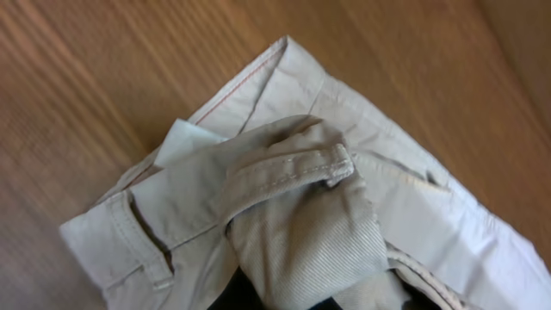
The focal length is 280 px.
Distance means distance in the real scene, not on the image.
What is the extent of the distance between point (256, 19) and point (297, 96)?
0.07 meters

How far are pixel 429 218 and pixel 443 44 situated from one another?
0.616 ft

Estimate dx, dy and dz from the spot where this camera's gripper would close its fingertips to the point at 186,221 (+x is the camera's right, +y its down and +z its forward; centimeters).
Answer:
(-6.1, 1.1, 9.5)

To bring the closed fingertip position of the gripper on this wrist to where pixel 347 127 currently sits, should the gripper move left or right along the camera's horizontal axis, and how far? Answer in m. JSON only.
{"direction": "right", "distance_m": 0.063}

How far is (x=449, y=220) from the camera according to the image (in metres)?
0.28

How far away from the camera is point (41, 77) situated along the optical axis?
0.17 metres

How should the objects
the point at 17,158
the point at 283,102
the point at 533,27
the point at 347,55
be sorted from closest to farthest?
the point at 17,158
the point at 283,102
the point at 347,55
the point at 533,27

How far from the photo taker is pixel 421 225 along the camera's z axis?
26.7 centimetres

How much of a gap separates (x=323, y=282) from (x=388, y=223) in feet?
0.67

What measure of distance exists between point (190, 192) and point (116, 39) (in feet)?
0.38

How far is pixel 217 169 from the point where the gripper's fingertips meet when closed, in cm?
11.0

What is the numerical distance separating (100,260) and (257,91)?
0.519 ft

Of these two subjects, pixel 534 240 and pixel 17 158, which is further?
pixel 534 240

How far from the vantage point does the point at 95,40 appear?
18.5cm

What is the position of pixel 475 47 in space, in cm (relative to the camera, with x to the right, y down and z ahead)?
(23.0, -12.5, 32.0)

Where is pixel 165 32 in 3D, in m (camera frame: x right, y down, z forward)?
(-0.080, -0.089, 0.201)

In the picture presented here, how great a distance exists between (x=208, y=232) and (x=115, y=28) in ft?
0.51

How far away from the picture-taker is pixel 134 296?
0.18m

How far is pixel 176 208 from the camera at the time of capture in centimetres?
18.9

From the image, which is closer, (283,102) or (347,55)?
(283,102)

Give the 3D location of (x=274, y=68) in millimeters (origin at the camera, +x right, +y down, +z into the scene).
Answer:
(-2, -71, 228)

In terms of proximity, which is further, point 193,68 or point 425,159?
point 425,159

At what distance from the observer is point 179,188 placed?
19.0 centimetres

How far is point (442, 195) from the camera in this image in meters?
0.28

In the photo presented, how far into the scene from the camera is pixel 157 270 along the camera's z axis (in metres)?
0.18

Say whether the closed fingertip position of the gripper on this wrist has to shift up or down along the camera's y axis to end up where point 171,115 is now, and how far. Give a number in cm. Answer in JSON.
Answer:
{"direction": "up", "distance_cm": 6.2}

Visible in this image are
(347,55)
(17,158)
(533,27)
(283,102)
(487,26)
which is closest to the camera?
(17,158)
